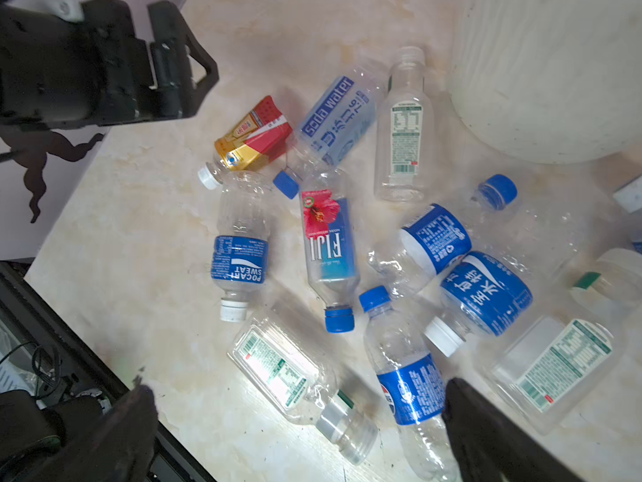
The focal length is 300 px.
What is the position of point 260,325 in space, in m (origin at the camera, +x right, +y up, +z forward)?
(-0.064, -0.081, 0.305)

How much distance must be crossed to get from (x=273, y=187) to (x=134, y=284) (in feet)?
0.79

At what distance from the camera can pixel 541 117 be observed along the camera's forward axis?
0.870ft

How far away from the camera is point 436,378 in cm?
27.9

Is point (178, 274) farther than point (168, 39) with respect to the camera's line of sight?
Yes

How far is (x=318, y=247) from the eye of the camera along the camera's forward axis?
1.027ft

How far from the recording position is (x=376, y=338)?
0.30 m

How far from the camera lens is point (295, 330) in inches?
14.07

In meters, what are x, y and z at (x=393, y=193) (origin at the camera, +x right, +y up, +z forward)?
(0.076, 0.049, 0.326)

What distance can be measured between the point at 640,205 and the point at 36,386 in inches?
28.49

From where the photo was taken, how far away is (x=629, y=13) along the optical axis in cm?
16.4

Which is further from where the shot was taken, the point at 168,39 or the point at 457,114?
the point at 457,114

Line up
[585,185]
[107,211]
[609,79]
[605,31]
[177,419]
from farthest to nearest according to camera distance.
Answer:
[107,211]
[177,419]
[585,185]
[609,79]
[605,31]

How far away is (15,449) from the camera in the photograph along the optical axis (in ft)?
0.81

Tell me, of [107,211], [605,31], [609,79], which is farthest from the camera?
[107,211]

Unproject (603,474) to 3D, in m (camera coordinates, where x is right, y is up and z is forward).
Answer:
(0.245, -0.190, 0.291)

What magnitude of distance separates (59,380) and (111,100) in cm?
39.7

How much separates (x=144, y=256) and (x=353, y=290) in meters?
0.30

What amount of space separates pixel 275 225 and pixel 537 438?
1.093 ft

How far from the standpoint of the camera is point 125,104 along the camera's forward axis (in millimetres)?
181

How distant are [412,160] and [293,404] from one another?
9.92 inches

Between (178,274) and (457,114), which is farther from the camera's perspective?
(178,274)

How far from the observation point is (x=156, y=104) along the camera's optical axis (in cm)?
19.3
